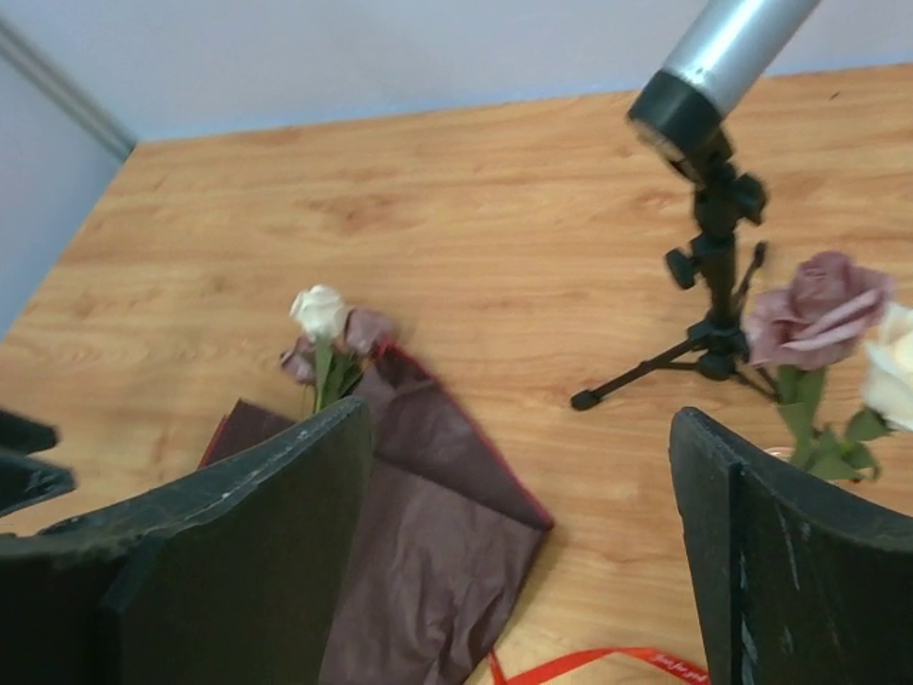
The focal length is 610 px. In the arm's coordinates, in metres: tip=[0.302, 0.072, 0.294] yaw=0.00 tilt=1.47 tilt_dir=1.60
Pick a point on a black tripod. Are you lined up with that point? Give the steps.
Black tripod: pixel (728, 199)
Spot straight below the gripper: (654, 613)
Offset right in the picture ≈ 0.069 m
Offset up in the picture ≈ 0.131 m
Picture right, in the arm's axes = (cos(yaw), sin(yaw)) = (cos(0.00), sin(0.00)) = (1.000, 0.000)
Picture up, in the arm's axes = (-sin(yaw), cos(yaw)) = (0.000, 1.000)
Move = offset right * picture right + offset up * picture up = 0.069 * (1.000, 0.000) + 0.131 * (0.000, 1.000) = (0.069, 0.131) m
Target = tip + move = (0.302, 0.072) + (0.069, 0.131) = (0.371, 0.203) m
Length of the move = sqrt(0.069^2 + 0.131^2) = 0.148 m
Lined up (within 0.02 m)? 0.148 >= 0.02, so no
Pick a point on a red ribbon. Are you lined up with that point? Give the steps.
Red ribbon: pixel (661, 660)
Spot straight below the gripper: (654, 613)
Offset right in the picture ≈ 0.002 m
Offset up in the picture ≈ -0.026 m
Picture right, in the arm's axes = (cos(yaw), sin(yaw)) = (cos(0.00), sin(0.00)) = (1.000, 0.000)
Picture up, in the arm's axes = (-sin(yaw), cos(yaw)) = (0.000, 1.000)
Move = offset right * picture right + offset up * picture up = 0.002 * (1.000, 0.000) + (-0.026) * (0.000, 1.000) = (0.002, -0.026) m
Target = tip + move = (0.302, 0.072) + (0.002, -0.026) = (0.304, 0.046) m
Length of the move = sqrt(0.002^2 + (-0.026)^2) = 0.026 m
Lined up (within 0.02 m)? 0.026 >= 0.02, so no
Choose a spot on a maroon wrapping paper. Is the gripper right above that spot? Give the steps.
Maroon wrapping paper: pixel (454, 524)
Spot straight below the gripper: (654, 613)
Offset right in the picture ≈ -0.119 m
Offset up in the picture ≈ 0.052 m
Picture right, in the arm's axes = (cos(yaw), sin(yaw)) = (cos(0.00), sin(0.00)) = (1.000, 0.000)
Picture up, in the arm's axes = (-sin(yaw), cos(yaw)) = (0.000, 1.000)
Move = offset right * picture right + offset up * picture up = -0.119 * (1.000, 0.000) + 0.052 * (0.000, 1.000) = (-0.119, 0.052) m
Target = tip + move = (0.302, 0.072) + (-0.119, 0.052) = (0.183, 0.124) m
Length of the move = sqrt((-0.119)^2 + 0.052^2) = 0.130 m
Lined up (within 0.02 m)? 0.130 >= 0.02, so no
